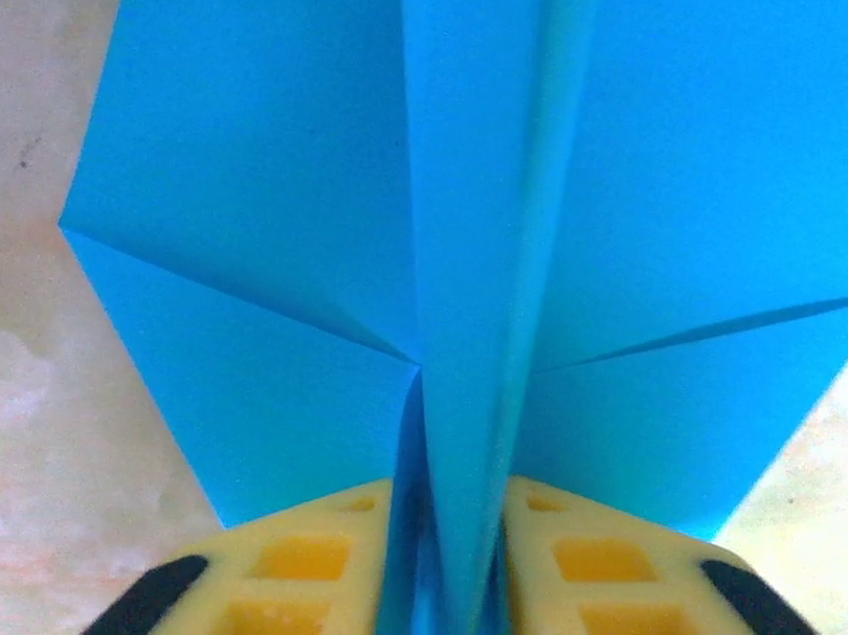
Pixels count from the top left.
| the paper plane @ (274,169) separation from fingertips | 5.6 centimetres |
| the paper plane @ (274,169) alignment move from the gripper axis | 2.6 centimetres left, then 4.9 centimetres up |
